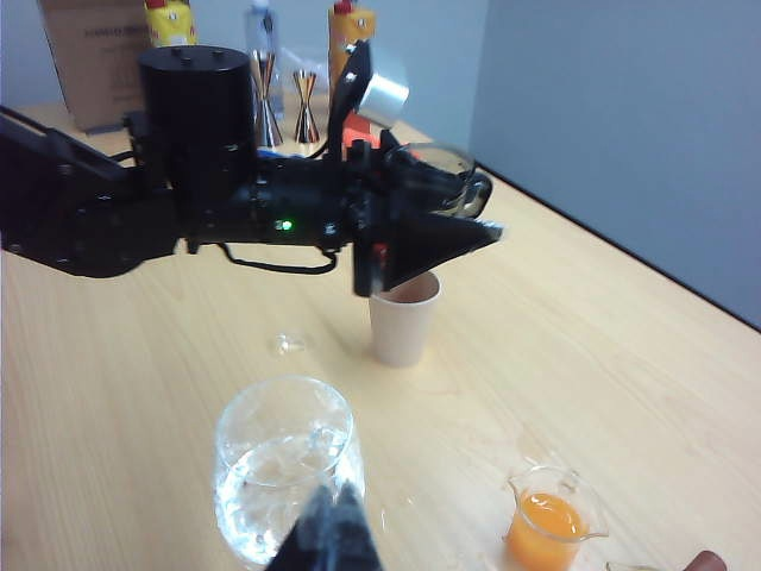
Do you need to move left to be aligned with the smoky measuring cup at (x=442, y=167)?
No.
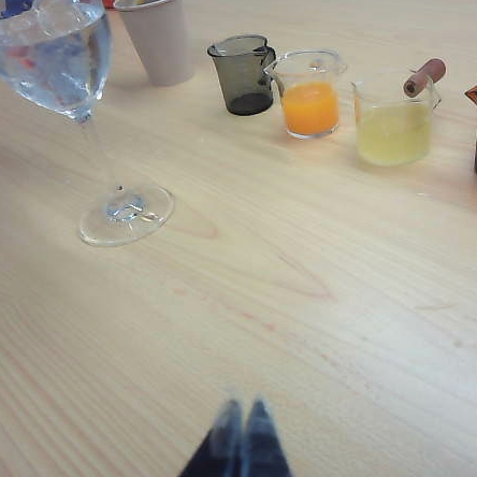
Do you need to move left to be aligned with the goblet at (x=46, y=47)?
Yes.
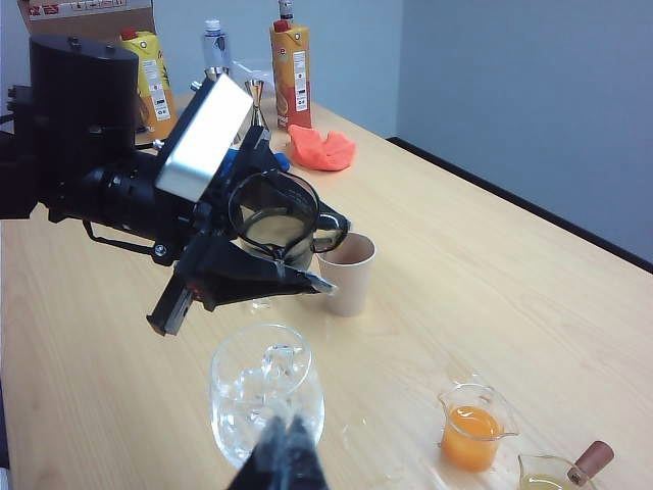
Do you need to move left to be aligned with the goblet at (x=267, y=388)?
Yes.
